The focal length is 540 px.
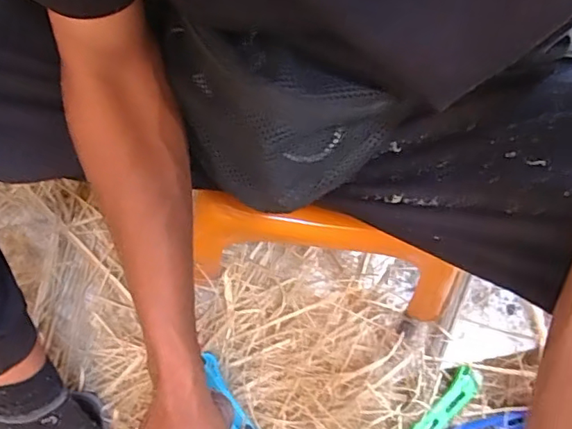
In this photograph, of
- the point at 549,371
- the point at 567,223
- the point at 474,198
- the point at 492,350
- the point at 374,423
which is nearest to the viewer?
the point at 549,371

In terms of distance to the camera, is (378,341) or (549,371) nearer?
(549,371)

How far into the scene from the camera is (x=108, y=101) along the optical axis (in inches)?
13.61

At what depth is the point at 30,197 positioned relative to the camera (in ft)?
2.36

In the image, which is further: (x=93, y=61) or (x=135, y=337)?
(x=135, y=337)

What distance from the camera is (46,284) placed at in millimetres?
671

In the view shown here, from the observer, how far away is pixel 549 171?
0.33m

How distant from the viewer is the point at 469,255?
1.159ft

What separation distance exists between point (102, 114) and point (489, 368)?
0.55 meters

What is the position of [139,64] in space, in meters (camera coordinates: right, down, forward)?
(-0.099, -0.101, 0.351)

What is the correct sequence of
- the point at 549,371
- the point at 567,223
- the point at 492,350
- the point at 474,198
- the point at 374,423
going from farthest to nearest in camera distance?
the point at 492,350, the point at 374,423, the point at 474,198, the point at 567,223, the point at 549,371

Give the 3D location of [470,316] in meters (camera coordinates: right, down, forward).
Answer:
(0.225, 0.124, 0.702)

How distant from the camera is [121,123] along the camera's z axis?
13.87 inches

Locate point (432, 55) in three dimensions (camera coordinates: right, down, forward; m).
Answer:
(0.074, -0.081, 0.279)

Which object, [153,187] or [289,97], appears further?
[153,187]

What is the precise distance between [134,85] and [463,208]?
229mm

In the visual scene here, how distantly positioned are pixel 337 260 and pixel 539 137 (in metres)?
0.40

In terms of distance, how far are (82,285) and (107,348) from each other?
0.09 metres

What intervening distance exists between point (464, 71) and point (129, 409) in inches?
20.57

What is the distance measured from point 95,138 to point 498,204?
0.26 m

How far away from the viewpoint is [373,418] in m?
0.62

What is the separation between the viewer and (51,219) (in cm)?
69.2

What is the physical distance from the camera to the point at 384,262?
71.5cm
